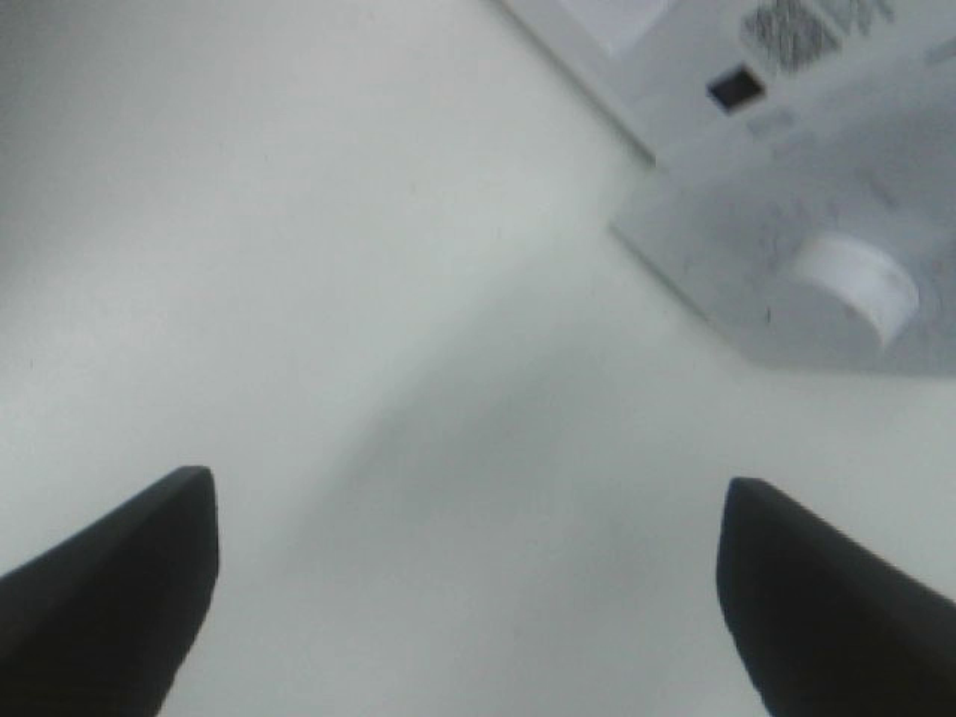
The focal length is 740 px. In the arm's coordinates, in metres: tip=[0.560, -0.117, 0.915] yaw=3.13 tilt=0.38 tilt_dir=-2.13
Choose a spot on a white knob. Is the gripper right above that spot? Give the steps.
White knob: at (852, 292)
Where the gripper would land: (379, 396)
Error right in the picture ≈ 0.113 m
Error up in the picture ≈ 0.040 m
Picture right, in the arm's axes = (cos(yaw), sin(yaw)) = (cos(3.13), sin(3.13)) = (-1.000, 0.012)
Picture up, in the arm's axes = (-sin(yaw), cos(yaw)) = (-0.012, -1.000)
Move = error right × picture right + error up × picture up = 0.113 × (-1.000, 0.012) + 0.040 × (-0.012, -1.000) = (-0.113, -0.039) m
New position = tip + move = (0.560, -0.117) + (-0.113, -0.039) = (0.447, -0.156) m
Length of the move = √((-0.113)² + (-0.039)²) = 0.120 m
Lined up (within 0.02 m)? 0.120 ≥ 0.02, so no
